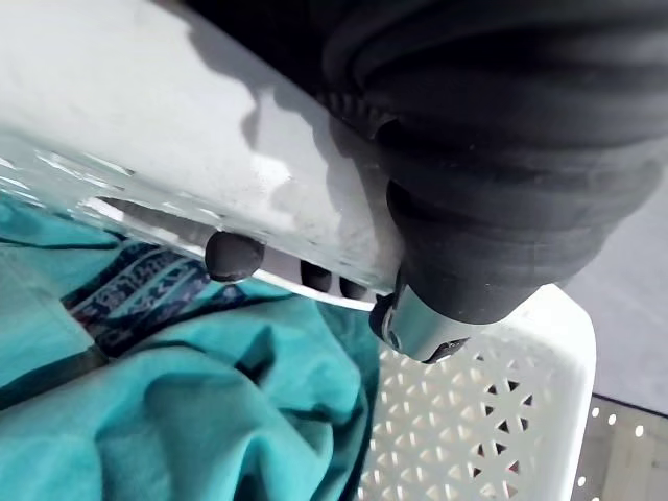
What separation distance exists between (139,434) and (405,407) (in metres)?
0.133

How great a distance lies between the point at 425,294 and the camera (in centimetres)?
7.4

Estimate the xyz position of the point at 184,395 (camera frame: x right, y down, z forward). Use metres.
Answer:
(-0.062, 0.052, 0.123)

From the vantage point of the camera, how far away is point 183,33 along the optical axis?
4.9cm

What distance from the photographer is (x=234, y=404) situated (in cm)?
12.3

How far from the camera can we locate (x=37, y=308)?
0.382 ft

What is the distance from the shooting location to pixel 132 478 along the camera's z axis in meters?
0.105

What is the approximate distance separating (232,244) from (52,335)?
0.086 metres

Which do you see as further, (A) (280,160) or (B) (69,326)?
(B) (69,326)

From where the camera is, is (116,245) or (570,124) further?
(116,245)

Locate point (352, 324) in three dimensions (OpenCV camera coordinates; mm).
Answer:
(5, 38, 191)

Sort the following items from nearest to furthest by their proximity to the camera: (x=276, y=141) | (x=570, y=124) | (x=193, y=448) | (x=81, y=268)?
(x=570, y=124), (x=276, y=141), (x=193, y=448), (x=81, y=268)

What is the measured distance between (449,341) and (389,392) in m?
0.122

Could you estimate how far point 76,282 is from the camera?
0.443 feet

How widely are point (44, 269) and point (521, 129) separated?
17.1 centimetres

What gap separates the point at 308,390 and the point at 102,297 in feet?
0.339

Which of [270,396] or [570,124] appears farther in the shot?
[270,396]

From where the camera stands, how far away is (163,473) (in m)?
0.107

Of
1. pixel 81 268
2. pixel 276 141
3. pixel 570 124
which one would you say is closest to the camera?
pixel 570 124

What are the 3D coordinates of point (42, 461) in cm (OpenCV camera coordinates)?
(-9.2, 6.1, 9.4)

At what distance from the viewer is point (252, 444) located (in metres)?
0.118

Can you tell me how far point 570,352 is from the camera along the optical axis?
0.135m
